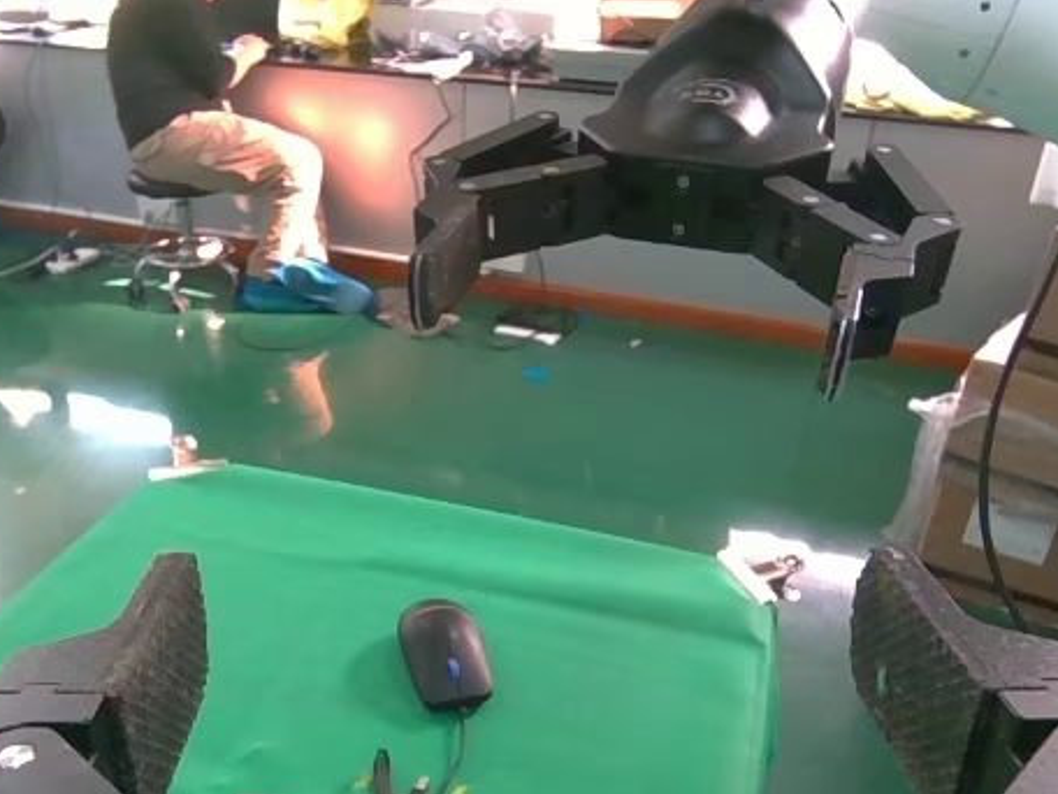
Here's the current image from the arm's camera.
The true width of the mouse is 58 mm.
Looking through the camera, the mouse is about 716 mm away.
